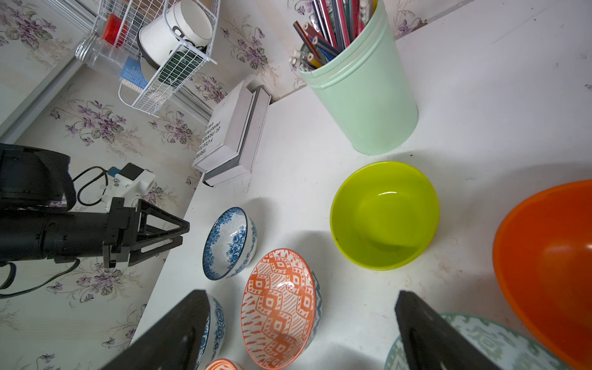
Sideways move to line up with the grey-green patterned bowl at (506, 347), please. In m, please. Roughly is fine.
Answer:
right by 0.14 meters
Forward gap along the approach axis between gripper tips and the orange-white patterned bowl at (280, 312)? In m, please. Roughly is fine.
Answer:
0.12 meters
hmm, the orange-white patterned bowl at (280, 312)... left of my hand or right?
Answer:
left
